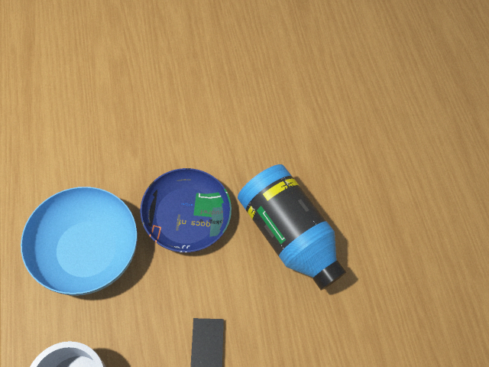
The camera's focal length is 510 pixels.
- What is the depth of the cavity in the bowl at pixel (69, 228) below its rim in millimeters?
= 32
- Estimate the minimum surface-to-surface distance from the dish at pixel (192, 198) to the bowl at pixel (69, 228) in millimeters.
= 9
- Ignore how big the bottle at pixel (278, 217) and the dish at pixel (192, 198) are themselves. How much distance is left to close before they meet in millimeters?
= 8
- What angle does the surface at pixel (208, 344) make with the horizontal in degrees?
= 0
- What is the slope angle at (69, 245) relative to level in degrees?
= 0
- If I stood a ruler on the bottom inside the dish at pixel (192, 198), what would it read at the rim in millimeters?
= 18
